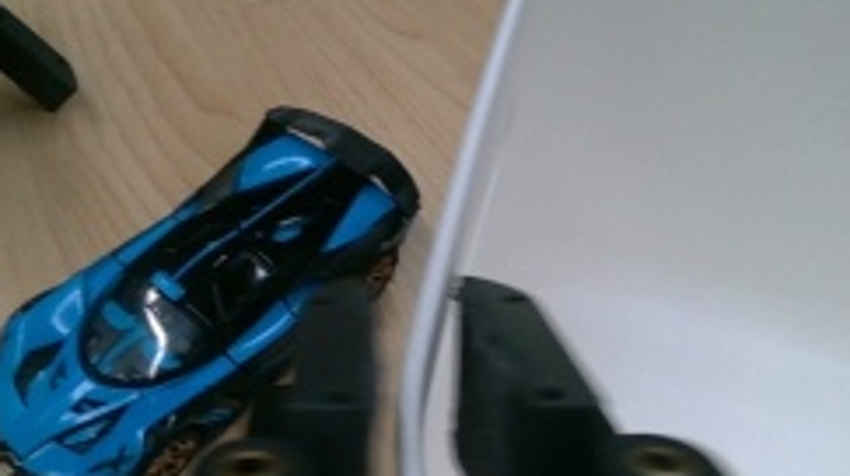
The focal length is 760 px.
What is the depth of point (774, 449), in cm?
22.4
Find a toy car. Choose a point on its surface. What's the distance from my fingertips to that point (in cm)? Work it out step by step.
Where the fingertips would meet: at (408, 331), depth ≈ 11.2 cm
Toy car: at (141, 351), depth ≈ 22.3 cm
Forward = object depth − fingertip depth = 22.3 − 11.2 = 11.1 cm
Right of the fingertips ≈ -6.9 cm
Down from the fingertips ≈ 1.3 cm
Distance = √(forward² + right² + down²) = √(11.1² + (-6.9)² + 1.3²) = 13.1 cm
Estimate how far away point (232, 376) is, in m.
0.222
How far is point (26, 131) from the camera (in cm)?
30.8
